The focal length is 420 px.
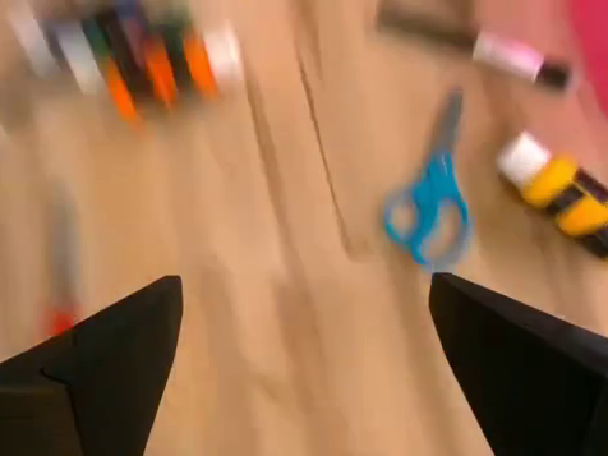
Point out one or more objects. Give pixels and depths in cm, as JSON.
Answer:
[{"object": "blue-handled scissors", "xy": [428, 210], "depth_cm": 29.2}, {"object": "yellow-and-black paint bottle", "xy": [579, 205], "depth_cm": 25.6}]

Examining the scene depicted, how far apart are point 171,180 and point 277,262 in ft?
0.34

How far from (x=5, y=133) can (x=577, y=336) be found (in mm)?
407

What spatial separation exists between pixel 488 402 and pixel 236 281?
0.767ft

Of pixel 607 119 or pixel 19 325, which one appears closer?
pixel 607 119

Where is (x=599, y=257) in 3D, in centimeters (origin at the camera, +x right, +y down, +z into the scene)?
(18.1, 1.8, 26.7)

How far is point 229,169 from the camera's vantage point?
312 millimetres

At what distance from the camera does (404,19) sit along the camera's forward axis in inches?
12.08

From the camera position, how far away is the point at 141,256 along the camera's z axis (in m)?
0.31

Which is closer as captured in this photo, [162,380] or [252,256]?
[162,380]

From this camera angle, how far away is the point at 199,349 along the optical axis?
30.3 cm

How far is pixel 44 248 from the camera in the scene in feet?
1.05

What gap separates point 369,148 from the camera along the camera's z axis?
0.30 meters

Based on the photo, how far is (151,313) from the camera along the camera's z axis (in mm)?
82

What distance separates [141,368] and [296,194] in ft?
0.77

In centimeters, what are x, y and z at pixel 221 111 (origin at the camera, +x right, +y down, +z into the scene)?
(-6.3, -8.9, 31.6)

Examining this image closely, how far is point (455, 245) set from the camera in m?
0.29

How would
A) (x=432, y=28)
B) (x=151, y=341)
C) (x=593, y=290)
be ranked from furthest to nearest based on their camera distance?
(x=432, y=28), (x=593, y=290), (x=151, y=341)
